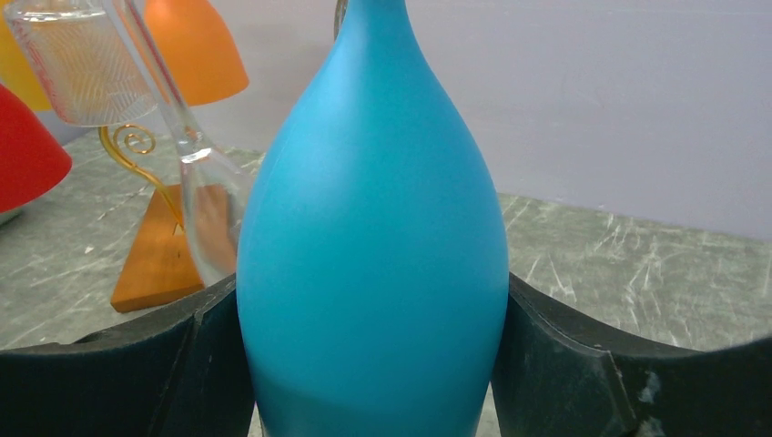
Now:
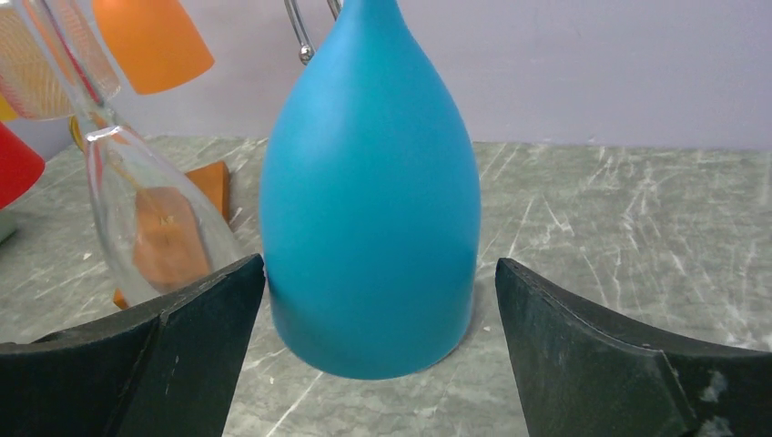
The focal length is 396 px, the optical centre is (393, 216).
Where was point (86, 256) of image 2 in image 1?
[87, 249]
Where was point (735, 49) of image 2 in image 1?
[749, 144]
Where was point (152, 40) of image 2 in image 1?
[194, 57]
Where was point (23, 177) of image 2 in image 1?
[49, 175]
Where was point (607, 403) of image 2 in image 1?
on the gripper
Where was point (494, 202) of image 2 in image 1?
hidden
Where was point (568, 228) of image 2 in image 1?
[571, 293]
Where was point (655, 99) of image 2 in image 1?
[667, 177]
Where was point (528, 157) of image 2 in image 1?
[538, 214]
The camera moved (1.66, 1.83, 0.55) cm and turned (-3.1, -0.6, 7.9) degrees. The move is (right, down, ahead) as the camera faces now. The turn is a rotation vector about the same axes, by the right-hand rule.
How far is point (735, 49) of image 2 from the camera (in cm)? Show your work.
Same point in image 1: (749, 144)
Lens distortion: small
Without the rotation = (749, 144) rotated by (3.1, 0.6, -7.9) degrees = (747, 71)
Shift in y = 71 - 49 = 22 px
Pixels from centre = 71 - 216 = -145 px
Depth = (focal length * move down - pixels from centre * move ahead) / shift = (396 * 1.83 - (-145) * 0.55) / 22 = (724.68 - (-79.75)) / 22 = 804.43 / 22 = 36.6 cm
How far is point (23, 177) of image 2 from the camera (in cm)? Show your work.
Same point in image 1: (49, 175)
Lens distortion: small
Without the rotation = (49, 175) rotated by (3.1, 0.6, -7.9) degrees = (51, 201)
Shift in x = 51 - 23 = 28 px
Pixels from centre = 51 - 393 = -342 px
Depth = (focal length * move right - pixels from centre * move ahead) / shift = (396 * 1.66 - (-342) * 0.55) / 28 = (657.36 - (-188.1)) / 28 = 845.46 / 28 = 30.2 cm
